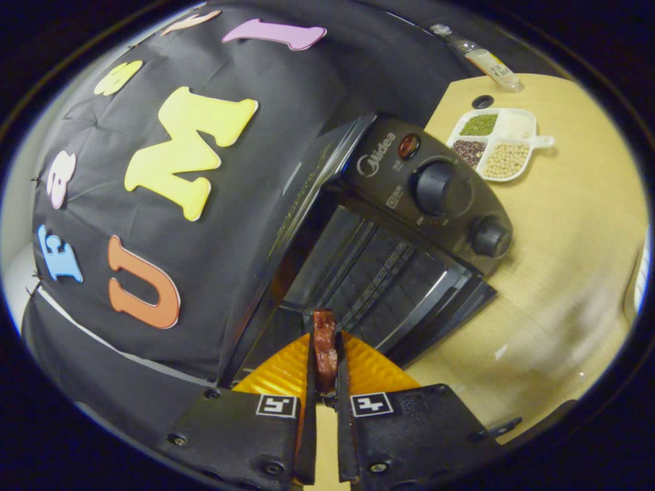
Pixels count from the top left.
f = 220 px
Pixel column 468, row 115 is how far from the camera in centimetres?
26.9 cm
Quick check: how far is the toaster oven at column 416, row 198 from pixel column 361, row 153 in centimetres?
4.3 cm
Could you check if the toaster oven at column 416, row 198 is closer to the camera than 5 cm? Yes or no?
no
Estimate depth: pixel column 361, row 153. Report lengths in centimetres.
10.1 cm
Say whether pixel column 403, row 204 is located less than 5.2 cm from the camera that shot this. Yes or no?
no
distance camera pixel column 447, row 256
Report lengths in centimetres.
15.1 cm
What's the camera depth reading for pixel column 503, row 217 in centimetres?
13.9 cm
